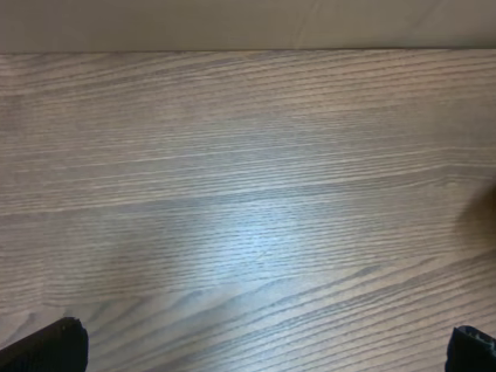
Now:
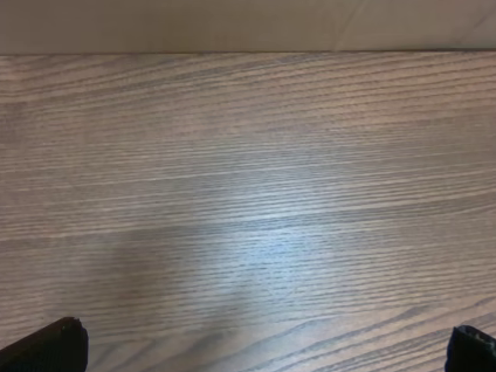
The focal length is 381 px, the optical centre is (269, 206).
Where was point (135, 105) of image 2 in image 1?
[120, 97]
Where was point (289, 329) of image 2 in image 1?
[260, 286]
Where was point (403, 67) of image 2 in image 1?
[354, 63]
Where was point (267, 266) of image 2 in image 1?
[239, 233]
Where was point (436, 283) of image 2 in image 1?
[386, 246]
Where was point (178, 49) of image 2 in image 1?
[158, 48]
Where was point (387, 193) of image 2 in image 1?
[343, 170]
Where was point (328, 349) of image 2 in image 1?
[293, 303]
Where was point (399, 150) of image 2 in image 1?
[352, 134]
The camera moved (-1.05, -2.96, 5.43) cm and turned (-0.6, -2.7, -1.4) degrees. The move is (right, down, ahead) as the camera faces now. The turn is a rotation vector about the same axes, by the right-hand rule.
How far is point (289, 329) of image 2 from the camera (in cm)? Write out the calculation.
Same point in image 1: (260, 286)
Lens distortion: small
Without the rotation = (260, 286) rotated by (0.6, 2.7, 1.4) degrees = (276, 282)
Parallax in y = 282 - 329 = -47 px
Pixels from centre = 282 - 206 = 76 px
Depth = (focal length · move down - pixels from centre · move ahead) / parallax = (381 · (-2.96) - 76 · 5.43) / (-47) = (-1127.76 - 412.68) / (-47) = -1540.44 / (-47) = 32.8 cm
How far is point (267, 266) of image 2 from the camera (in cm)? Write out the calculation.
Same point in image 1: (239, 233)
Lens distortion: small
Without the rotation = (239, 233) rotated by (0.6, 2.7, 1.4) degrees = (256, 228)
Parallax in y = 228 - 266 = -38 px
Pixels from centre = 228 - 206 = 22 px
Depth = (focal length · move down - pixels from centre · move ahead) / parallax = (381 · (-2.96) - 22 · 5.43) / (-38) = (-1127.76 - 119.46) / (-38) = -1247.22 / (-38) = 32.8 cm
